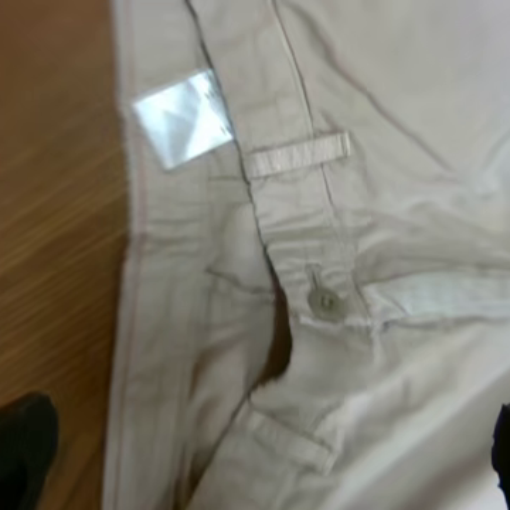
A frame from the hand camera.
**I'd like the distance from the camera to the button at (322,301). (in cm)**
25.2 centimetres

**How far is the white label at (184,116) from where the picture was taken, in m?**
0.240 metres

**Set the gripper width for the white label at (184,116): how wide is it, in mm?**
44 millimetres

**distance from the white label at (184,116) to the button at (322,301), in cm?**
12.2 centimetres

